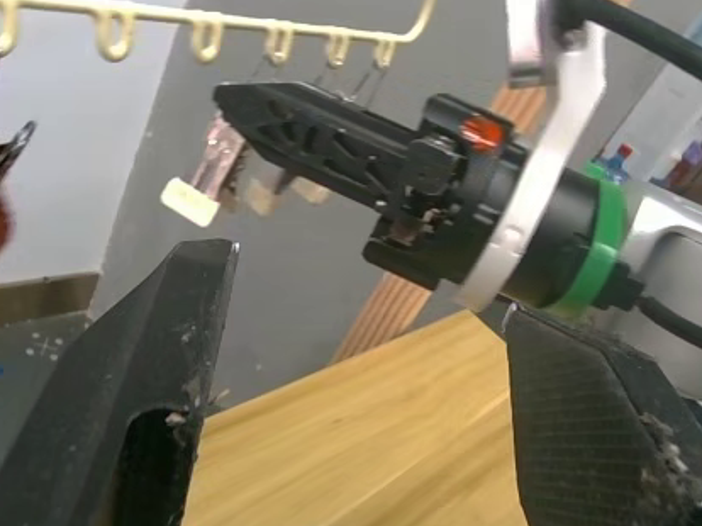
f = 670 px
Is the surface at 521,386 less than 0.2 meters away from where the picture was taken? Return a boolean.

true

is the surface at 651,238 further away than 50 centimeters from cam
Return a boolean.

false

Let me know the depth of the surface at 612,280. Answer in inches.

approximately 8.3 inches

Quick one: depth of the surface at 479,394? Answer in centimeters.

approximately 53.9 centimeters

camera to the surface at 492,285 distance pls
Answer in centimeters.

approximately 21.4 centimeters

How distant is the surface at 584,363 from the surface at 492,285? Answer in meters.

approximately 0.133 meters

